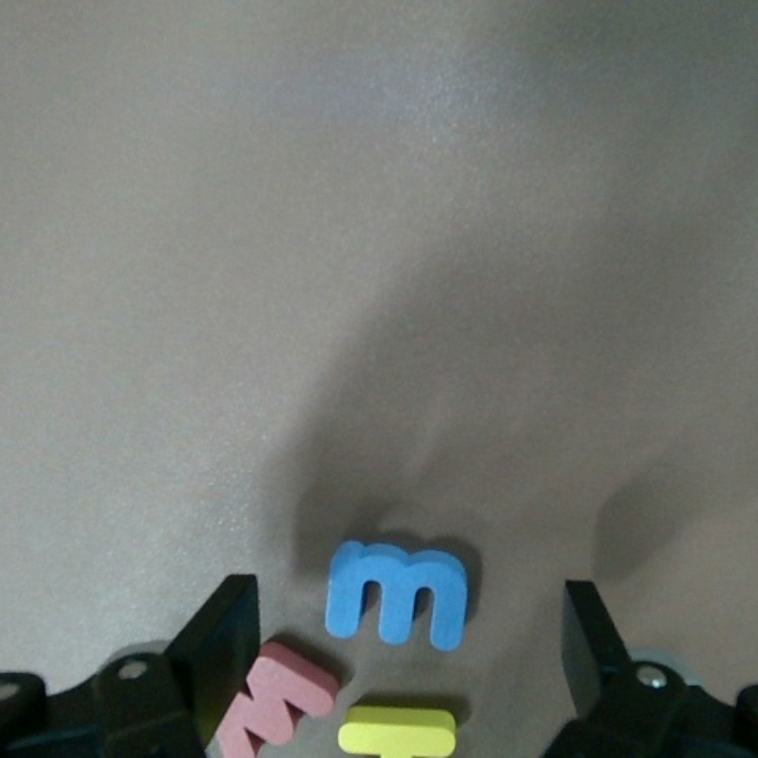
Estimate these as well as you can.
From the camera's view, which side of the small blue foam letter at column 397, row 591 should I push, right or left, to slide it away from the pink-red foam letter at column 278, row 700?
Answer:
left
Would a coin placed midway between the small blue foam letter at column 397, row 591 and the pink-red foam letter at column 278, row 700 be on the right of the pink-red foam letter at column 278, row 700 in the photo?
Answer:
yes
